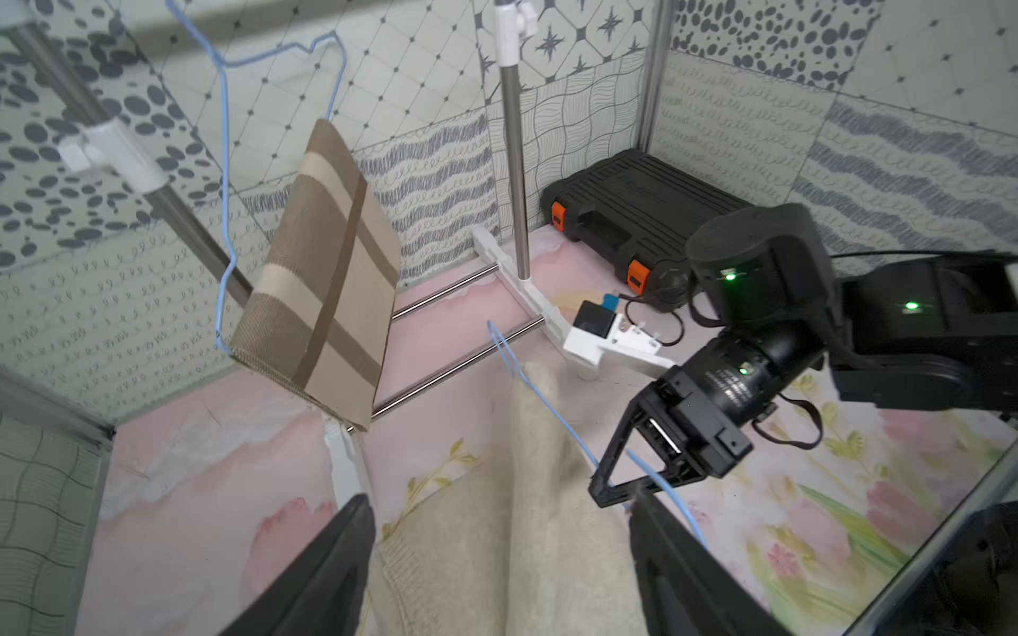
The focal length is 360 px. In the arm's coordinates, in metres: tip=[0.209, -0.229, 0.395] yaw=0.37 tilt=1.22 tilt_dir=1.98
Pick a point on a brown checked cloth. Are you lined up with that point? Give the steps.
Brown checked cloth: pixel (313, 329)
Spot straight below the gripper: (544, 617)
Offset right in the image ≈ -0.218 m
Offset up in the image ≈ 0.213 m
Image right, in the arm's axes = (cos(yaw), sin(yaw)) = (cos(0.37), sin(0.37)) = (0.932, 0.362)
Image up, in the arm's axes = (-sin(yaw), cos(yaw)) = (-0.362, 0.932)
Move = offset right × image right + offset up × image up = -0.218 × (0.932, 0.362) + 0.213 × (-0.362, 0.932) = (-0.280, 0.120) m
Goal = tip + move = (0.209, -0.229) + (-0.280, 0.120) = (-0.071, -0.109) m
Distance to move = √((-0.280)² + 0.120²) = 0.305 m
Lined up (within 0.02 m)? 0.305 ≥ 0.02, so no
